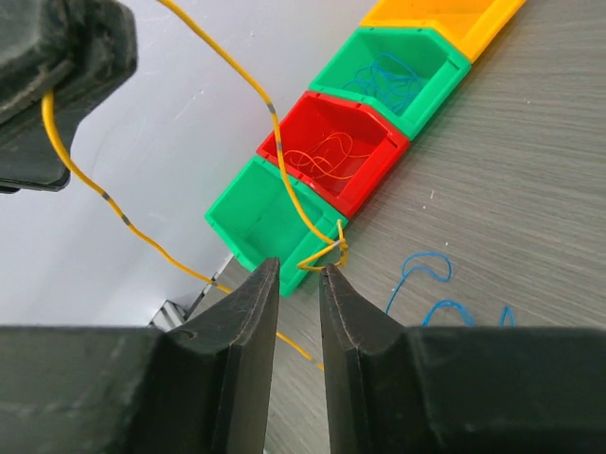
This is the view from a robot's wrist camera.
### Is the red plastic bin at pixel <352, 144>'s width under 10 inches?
Yes

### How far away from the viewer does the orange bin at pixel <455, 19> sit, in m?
0.534 meters

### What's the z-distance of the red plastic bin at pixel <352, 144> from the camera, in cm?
53.7 centimeters

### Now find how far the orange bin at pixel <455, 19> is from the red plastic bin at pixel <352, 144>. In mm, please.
237 millimeters

